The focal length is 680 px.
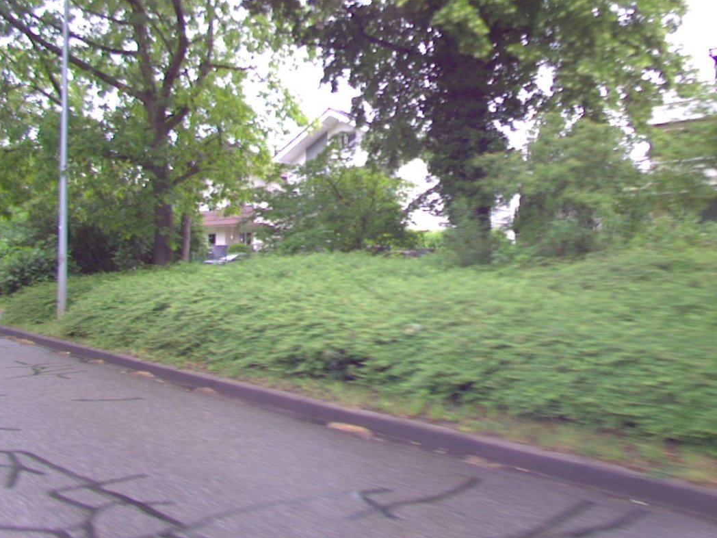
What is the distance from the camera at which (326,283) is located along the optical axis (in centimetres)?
1030

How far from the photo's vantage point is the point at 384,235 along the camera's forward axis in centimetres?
1861

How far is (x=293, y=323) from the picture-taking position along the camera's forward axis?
867 cm

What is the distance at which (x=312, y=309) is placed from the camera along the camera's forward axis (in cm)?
894

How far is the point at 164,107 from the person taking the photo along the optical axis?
16503 millimetres

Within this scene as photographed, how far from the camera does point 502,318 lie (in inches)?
287

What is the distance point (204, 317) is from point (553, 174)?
19.2 ft

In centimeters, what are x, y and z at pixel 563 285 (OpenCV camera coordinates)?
(288, 22, 938)

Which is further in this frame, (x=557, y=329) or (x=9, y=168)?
(x=9, y=168)

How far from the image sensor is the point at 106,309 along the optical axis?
497 inches

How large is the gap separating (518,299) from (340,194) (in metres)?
15.6

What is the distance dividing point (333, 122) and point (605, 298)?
3434 cm

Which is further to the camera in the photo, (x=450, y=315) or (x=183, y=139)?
(x=183, y=139)

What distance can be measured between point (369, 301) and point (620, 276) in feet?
10.8

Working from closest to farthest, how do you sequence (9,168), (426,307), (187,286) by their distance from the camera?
(426,307) < (187,286) < (9,168)

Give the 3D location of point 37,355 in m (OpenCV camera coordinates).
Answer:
(-5.67, 1.47, 12.72)

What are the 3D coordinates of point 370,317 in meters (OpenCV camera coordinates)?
(0.16, 0.57, 8.36)

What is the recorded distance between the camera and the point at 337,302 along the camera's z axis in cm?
881

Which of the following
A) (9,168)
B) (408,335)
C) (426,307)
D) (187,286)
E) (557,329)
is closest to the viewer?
(557,329)

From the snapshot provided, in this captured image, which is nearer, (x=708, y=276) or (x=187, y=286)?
(x=708, y=276)

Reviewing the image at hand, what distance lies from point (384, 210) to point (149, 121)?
26.0ft

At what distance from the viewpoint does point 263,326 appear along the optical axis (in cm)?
900

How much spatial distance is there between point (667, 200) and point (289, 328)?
301 inches
